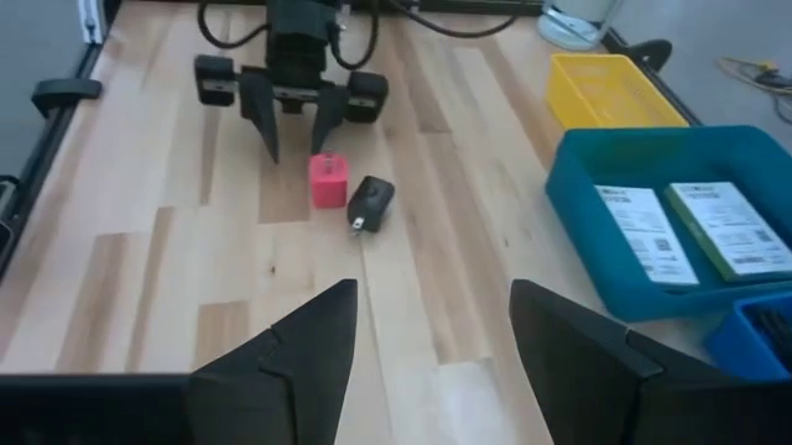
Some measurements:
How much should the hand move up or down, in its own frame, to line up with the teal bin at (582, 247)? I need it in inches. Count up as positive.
-3.8
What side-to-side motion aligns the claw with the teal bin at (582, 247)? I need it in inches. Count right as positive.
6.5
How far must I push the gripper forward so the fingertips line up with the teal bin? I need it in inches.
10.0
